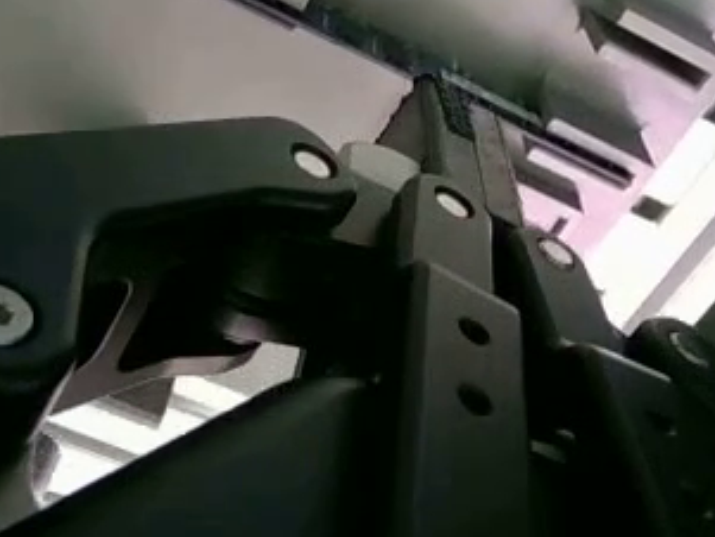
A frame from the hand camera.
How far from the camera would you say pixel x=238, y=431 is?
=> I'd say 3.2 inches.
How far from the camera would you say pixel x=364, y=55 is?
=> I'd say 10.1 inches.
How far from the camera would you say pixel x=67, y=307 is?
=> I'd say 3.2 inches.
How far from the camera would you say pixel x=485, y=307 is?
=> I'd say 4.0 inches.
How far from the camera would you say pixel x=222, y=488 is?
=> I'd say 2.9 inches.
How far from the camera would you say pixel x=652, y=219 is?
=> I'd say 12.4 inches.
